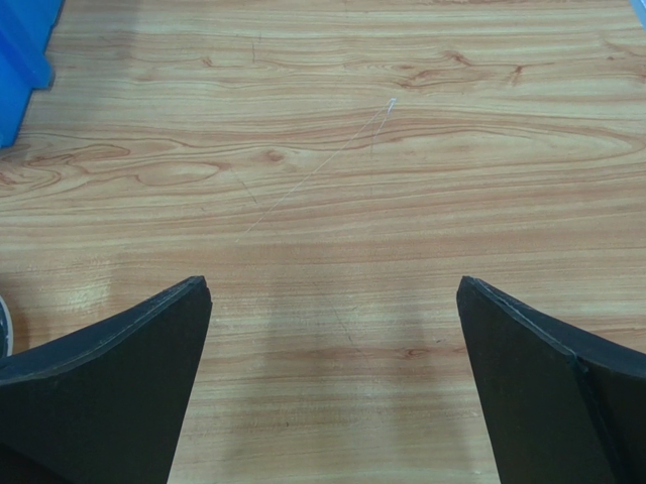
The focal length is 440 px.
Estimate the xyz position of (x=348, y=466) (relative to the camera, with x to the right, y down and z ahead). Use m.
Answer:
(0.011, 0.093, 0.179)

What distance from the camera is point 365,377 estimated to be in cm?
19.4

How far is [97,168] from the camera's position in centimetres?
23.8

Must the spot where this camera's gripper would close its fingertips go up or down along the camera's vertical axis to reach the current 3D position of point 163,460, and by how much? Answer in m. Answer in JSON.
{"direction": "down", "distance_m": 0.039}

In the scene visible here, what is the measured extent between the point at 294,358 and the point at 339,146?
0.121m

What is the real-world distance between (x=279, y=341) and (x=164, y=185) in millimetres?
106

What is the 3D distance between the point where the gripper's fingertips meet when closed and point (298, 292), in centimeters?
6.3

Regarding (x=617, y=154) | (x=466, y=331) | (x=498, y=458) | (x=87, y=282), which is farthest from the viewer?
(x=617, y=154)

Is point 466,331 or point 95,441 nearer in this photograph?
point 95,441

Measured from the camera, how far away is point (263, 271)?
0.215 metres

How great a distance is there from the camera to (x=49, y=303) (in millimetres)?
207

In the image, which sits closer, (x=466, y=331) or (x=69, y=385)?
(x=69, y=385)

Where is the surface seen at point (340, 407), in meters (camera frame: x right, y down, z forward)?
(0.008, 0.072, 0.189)

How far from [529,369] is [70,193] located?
9.13 inches

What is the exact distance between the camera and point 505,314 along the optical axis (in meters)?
0.107

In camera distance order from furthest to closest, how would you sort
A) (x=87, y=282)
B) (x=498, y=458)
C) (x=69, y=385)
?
1. (x=87, y=282)
2. (x=498, y=458)
3. (x=69, y=385)

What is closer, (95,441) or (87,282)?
(95,441)

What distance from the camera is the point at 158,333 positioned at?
0.109 metres

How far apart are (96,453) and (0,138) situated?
0.198m

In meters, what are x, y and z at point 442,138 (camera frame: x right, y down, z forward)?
(0.070, -0.061, 0.251)

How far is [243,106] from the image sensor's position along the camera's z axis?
0.848 feet

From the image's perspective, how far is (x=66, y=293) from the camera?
209 mm

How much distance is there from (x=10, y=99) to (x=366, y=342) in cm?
22.4

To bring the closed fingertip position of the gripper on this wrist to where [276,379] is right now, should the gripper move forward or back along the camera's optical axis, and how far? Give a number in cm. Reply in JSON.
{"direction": "forward", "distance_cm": 4.4}

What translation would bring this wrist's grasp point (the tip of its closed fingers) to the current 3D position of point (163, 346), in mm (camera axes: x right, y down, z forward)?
(-44, 10, -39)

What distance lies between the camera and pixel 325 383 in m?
0.193

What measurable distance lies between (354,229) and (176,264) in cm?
9.1
